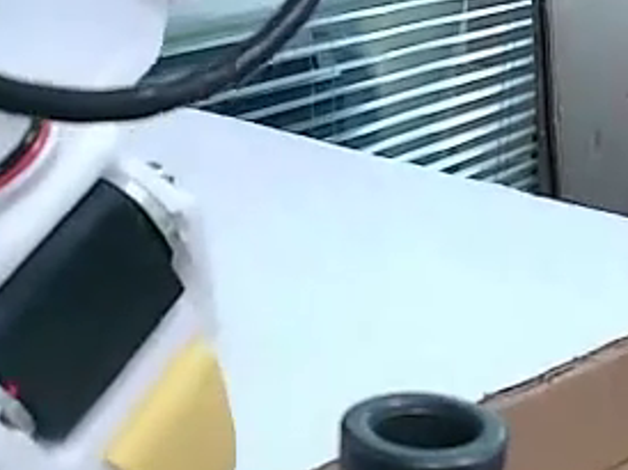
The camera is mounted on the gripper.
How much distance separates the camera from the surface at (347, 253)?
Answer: Around 17.0 in.
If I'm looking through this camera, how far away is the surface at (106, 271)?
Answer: Around 6.1 in.
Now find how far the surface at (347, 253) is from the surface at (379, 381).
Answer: Around 4.0 in.
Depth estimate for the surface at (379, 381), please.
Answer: Around 13.4 in.
